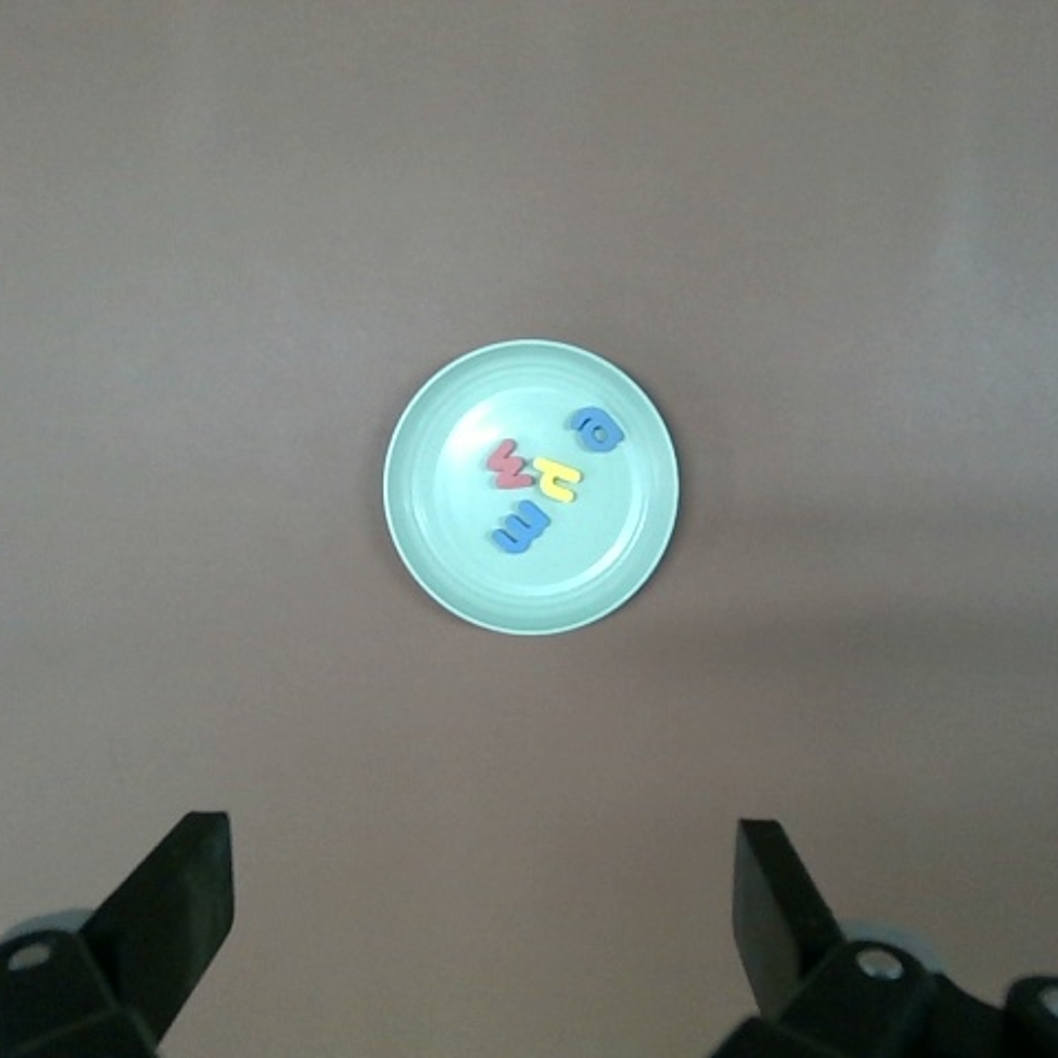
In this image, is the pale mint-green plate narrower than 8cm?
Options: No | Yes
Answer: No
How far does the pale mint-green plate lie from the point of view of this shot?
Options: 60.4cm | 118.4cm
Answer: 60.4cm
